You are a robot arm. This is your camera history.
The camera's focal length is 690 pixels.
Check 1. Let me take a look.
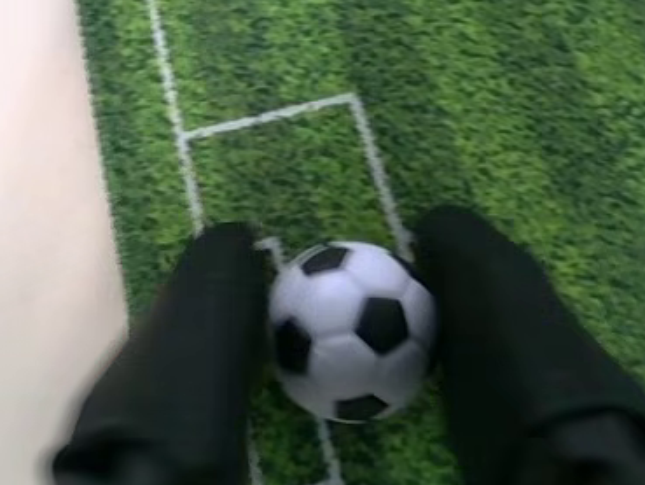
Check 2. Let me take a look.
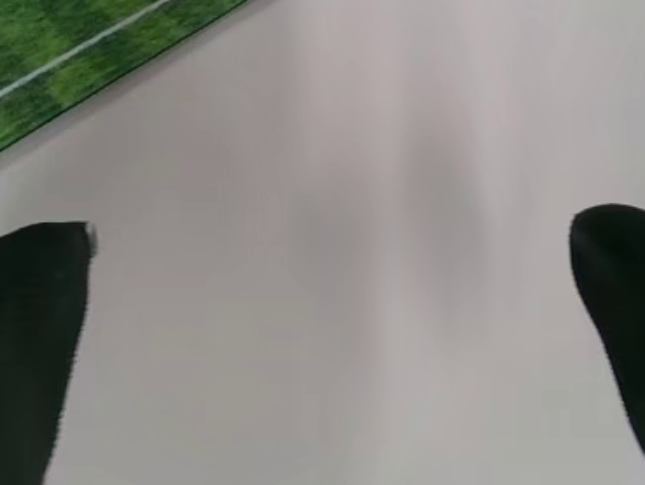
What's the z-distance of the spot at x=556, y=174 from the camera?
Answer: I'd estimate 17.1cm.
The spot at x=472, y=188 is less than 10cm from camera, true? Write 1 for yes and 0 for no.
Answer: 0
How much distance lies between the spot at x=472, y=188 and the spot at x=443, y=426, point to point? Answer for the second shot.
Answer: 5.7cm
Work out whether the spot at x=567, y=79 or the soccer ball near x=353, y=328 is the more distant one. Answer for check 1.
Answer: The spot at x=567, y=79 is the farther one.
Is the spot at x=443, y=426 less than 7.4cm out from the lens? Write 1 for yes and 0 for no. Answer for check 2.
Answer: 0
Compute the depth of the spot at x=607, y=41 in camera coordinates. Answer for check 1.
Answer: 11.7cm or so.
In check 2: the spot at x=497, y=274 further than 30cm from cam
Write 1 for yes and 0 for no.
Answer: 0
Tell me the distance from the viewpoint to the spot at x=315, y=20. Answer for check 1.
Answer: 11.9cm.
